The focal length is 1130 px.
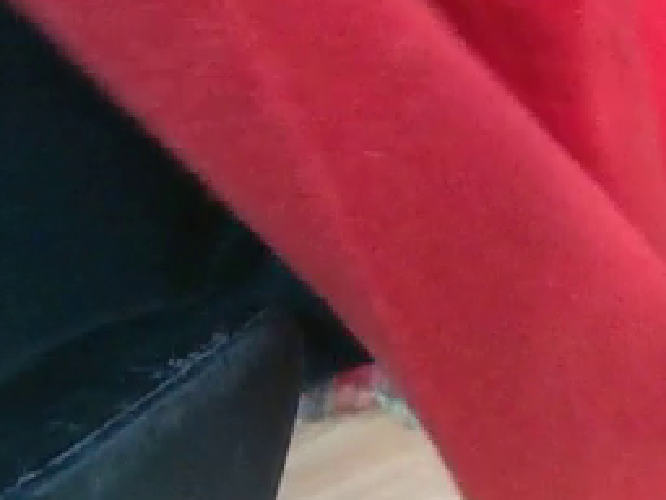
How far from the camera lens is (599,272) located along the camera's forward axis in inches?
6.06

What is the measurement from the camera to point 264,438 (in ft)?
0.476

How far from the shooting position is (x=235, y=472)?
13.5 centimetres

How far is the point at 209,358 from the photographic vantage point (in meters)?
0.130

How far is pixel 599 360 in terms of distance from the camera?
0.543ft

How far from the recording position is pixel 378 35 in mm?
111

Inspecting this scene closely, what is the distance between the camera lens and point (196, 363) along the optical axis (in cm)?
12.8

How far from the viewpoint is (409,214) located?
12.7 centimetres

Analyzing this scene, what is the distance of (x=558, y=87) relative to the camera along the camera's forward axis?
0.159m
